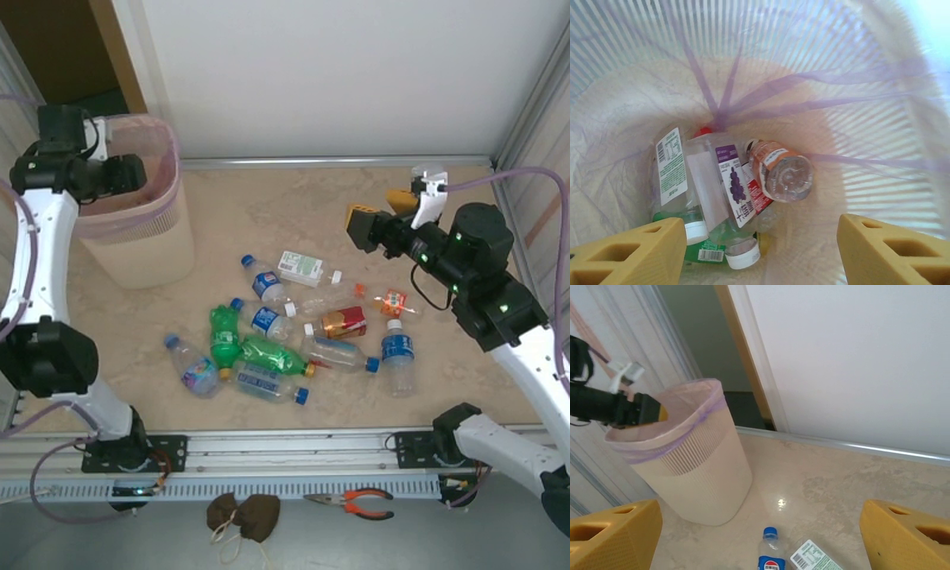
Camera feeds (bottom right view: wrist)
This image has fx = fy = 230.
Operator: Left/right offset of the bin at (688,463) with respect to the end effector, in meters? A rough figure will do.
Robot: Probably 0.14 m left.
Operator: What's the straight-line gap from fingertip to the blue-capped bottle at (770,555), in meters? A rough figure will do.
Robot: About 0.40 m from the blue-capped bottle at (770,555).
Operator: how far forward along the tool axis is the bin at (688,463) relative to the finger tips
In meters, please. A rough figure will do.
Robot: Around 0.32 m forward.
